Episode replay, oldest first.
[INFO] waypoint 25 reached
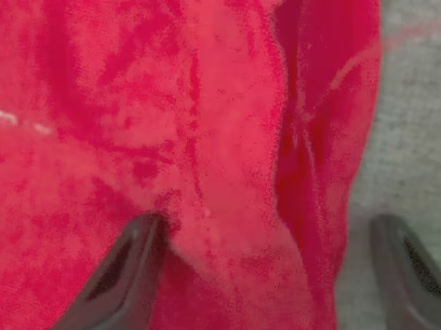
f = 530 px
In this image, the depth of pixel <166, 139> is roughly 9.9 cm.
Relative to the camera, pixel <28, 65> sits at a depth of 10.2 cm.
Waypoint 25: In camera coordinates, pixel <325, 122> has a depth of 9.3 cm.
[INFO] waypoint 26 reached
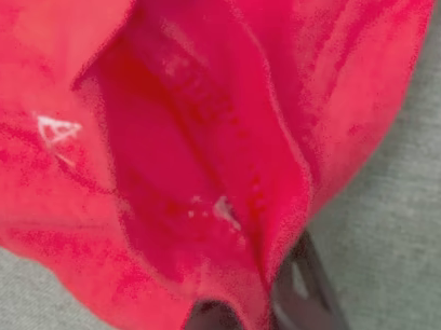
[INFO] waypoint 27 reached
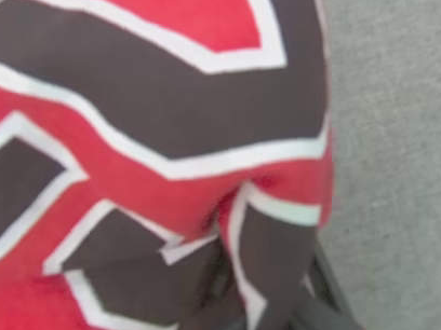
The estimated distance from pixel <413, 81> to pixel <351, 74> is 2.1 cm.
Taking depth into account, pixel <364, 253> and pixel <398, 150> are 3.5 cm apart.
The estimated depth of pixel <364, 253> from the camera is 15.8 cm.
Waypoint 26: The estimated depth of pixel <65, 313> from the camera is 14.8 cm.
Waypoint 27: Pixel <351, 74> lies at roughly 17.3 cm from the camera.
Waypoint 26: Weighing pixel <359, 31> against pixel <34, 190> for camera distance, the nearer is pixel <359, 31>.
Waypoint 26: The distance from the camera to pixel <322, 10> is 11.3 cm.
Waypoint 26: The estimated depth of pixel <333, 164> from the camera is 10.9 cm.
